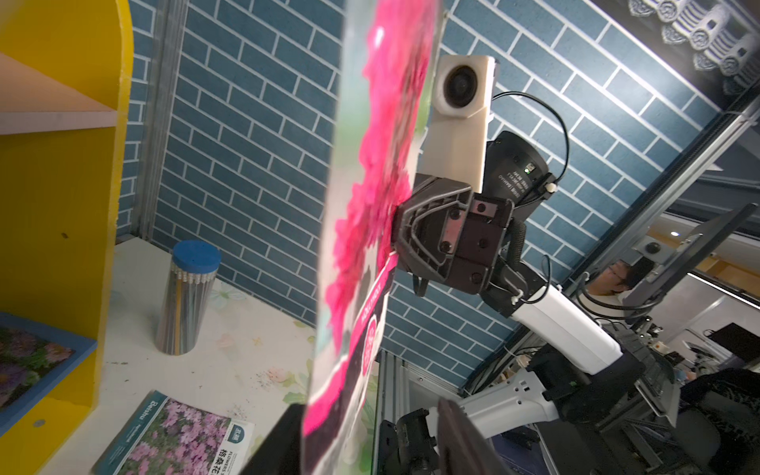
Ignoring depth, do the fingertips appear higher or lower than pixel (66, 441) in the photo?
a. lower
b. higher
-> b
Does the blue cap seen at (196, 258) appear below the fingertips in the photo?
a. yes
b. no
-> b
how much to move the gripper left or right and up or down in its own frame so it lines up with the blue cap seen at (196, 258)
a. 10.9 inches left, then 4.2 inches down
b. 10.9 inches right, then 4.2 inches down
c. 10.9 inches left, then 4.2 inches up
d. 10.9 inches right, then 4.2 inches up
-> a
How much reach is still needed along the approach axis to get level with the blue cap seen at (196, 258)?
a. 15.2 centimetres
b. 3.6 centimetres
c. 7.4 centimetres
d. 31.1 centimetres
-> d
